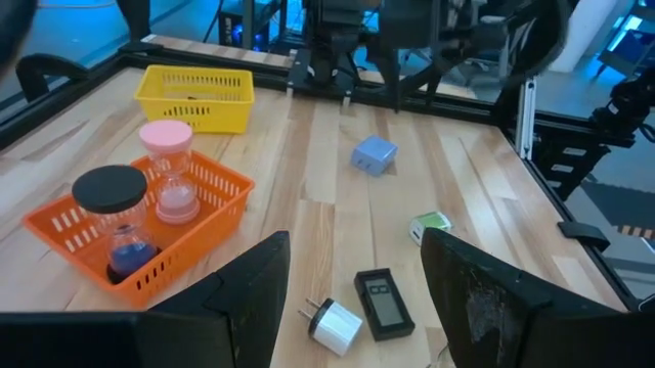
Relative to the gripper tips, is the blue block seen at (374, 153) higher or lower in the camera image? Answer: higher
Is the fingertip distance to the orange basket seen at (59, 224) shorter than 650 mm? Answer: yes
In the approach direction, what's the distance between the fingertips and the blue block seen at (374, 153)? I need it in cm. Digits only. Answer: 35.2
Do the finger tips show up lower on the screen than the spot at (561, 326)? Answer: no
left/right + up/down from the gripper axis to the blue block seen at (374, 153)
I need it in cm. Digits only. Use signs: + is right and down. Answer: [+5.0, +5.8]
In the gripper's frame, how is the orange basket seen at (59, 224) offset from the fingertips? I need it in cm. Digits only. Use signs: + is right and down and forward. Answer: [-23.7, +6.8, +15.1]
